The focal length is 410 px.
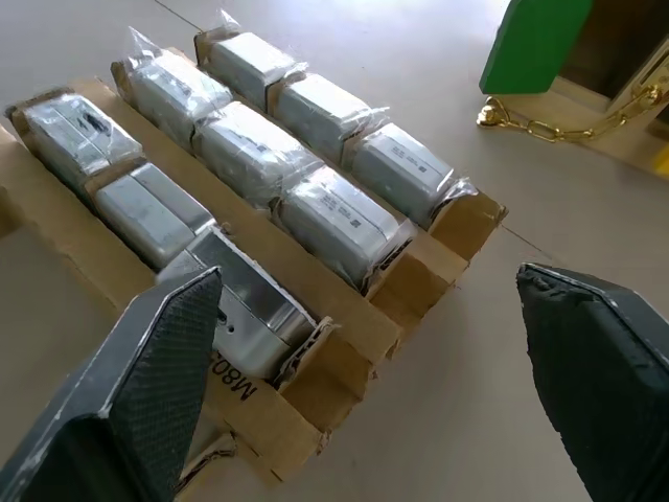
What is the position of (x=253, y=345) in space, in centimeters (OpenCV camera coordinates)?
(-2.2, 2.8, 11.9)

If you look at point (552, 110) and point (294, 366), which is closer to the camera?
point (294, 366)

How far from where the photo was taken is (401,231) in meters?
0.15

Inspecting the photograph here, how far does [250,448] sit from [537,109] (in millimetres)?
254

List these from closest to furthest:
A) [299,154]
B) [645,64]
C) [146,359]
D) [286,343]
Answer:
[146,359] < [286,343] < [299,154] < [645,64]

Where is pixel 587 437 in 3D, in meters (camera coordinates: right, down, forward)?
(0.045, 0.032, 0.070)

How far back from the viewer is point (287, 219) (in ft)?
0.50

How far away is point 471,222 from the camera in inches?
6.26

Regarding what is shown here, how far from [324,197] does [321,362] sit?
0.190 ft

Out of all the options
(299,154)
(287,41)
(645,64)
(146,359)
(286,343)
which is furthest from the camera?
(287,41)

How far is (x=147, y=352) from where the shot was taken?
0.06m

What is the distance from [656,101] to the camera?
228mm

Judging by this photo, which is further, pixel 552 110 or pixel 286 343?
pixel 552 110

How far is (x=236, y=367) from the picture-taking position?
12.1 cm

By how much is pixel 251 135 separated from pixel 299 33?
0.17 m

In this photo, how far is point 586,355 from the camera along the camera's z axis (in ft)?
0.23

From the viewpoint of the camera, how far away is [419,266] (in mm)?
150

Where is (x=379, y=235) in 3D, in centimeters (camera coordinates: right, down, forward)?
(1.8, -0.5, 14.3)

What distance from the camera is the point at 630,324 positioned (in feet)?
0.21

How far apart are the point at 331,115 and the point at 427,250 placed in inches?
2.84

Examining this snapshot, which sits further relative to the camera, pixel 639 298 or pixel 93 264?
pixel 93 264

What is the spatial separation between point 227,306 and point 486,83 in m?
0.20

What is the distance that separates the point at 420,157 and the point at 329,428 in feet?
0.36
